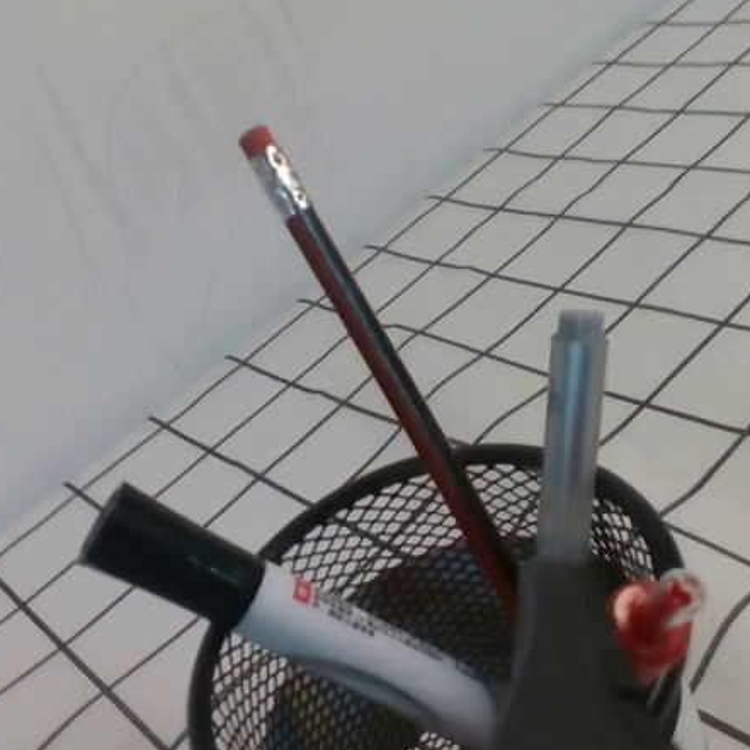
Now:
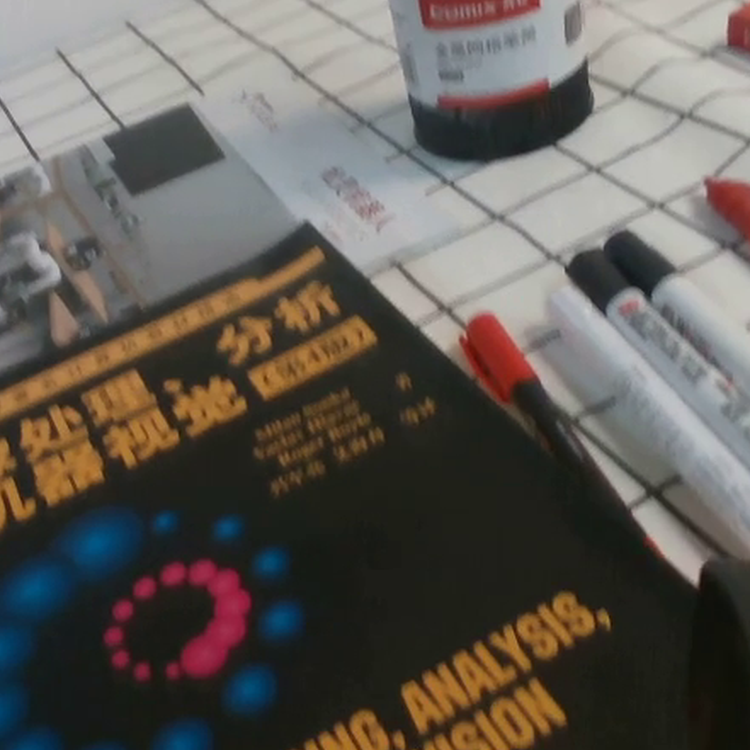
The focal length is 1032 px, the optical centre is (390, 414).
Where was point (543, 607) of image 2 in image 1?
out of view
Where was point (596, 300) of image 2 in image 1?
out of view
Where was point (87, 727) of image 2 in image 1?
out of view
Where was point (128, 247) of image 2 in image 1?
out of view
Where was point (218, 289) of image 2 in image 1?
out of view
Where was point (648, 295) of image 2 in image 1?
out of view
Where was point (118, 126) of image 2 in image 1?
out of view
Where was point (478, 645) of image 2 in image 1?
out of view
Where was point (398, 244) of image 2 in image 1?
out of view
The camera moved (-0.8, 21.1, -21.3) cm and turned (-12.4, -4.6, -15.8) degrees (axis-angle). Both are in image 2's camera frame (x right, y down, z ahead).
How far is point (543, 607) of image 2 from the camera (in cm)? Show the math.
In image 1: out of view, so can't triangulate
Estimated depth ~ 24.2 cm
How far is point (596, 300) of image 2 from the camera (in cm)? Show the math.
In image 1: out of view, so can't triangulate
Estimated depth ~ 35.5 cm
